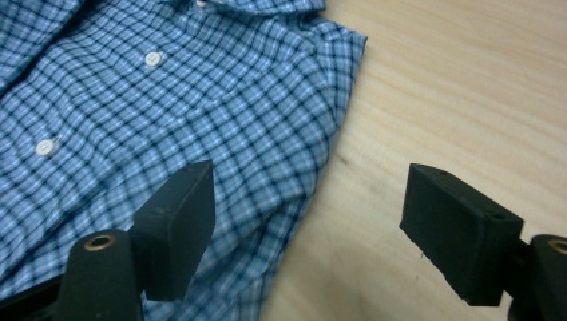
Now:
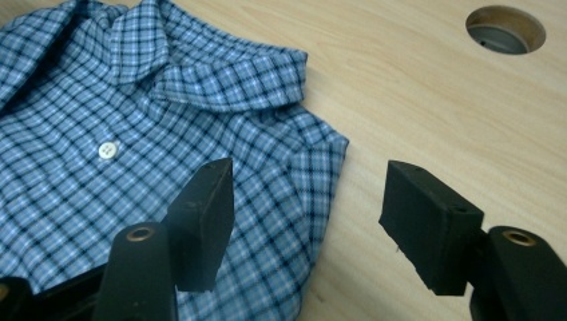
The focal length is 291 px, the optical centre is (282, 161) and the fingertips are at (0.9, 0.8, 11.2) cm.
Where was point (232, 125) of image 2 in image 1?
[262, 28]
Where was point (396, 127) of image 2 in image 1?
[411, 31]
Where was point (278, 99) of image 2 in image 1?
[303, 5]
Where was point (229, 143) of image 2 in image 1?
[260, 45]
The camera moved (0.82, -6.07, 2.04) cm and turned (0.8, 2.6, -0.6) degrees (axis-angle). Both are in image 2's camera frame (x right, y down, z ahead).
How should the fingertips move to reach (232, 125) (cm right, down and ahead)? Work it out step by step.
Match in image 1: (262, 28)
Lens distortion: small
Without the rotation = (262, 28) rotated by (-0.8, -2.6, 0.6) degrees = (250, 32)
Shift in y = 32 − 125 = -93 px
Pixels from centre = 32 − 161 = -129 px
Depth = (focal length × move down − pixels from centre × move ahead) / shift = (291 × (-6.07) − (-129) × 2.04) / (-93) = (-1766.37 − (-263.16)) / (-93) = -1503.21 / (-93) = 16.2 cm
Right of the camera = (x − centre x) × depth / focal length = (232 − 282) × 16.2 / 291 = -2.8 cm
Down from the camera = (y − centre y) × depth / focal length = (125 − 161) × 16.2 / 291 = -2.0 cm
Offset = (right, down, depth) − fingertips = (-2.8, -2.0, 16.2) − (0.9, 0.8, 11.2) = (-3.7, -2.8, 5.0) cm
Between the fingers? no
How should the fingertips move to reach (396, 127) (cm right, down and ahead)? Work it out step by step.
Match in image 1: (411, 31)
Lens distortion: small
Without the rotation = (411, 31) rotated by (-0.8, -2.6, 0.6) degrees = (396, 39)
Shift in y = 39 − 127 = -88 px
Pixels from centre = 39 − 161 = -122 px
Depth = (focal length × move down − pixels from centre × move ahead) / shift = (291 × (-6.07) − (-122) × 2.04) / (-88) = (-1766.37 − (-248.88)) / (-88) = -1517.49 / (-88) = 17.2 cm
Right of the camera = (x − centre x) × depth / focal length = (396 − 282) × 17.2 / 291 = 6.7 cm
Down from the camera = (y − centre y) × depth / focal length = (127 − 161) × 17.2 / 291 = -2.0 cm
Offset = (right, down, depth) − fingertips = (6.7, -2.0, 17.2) − (0.9, 0.8, 11.2) = (5.8, -2.8, 6.0) cm
Between the fingers? no
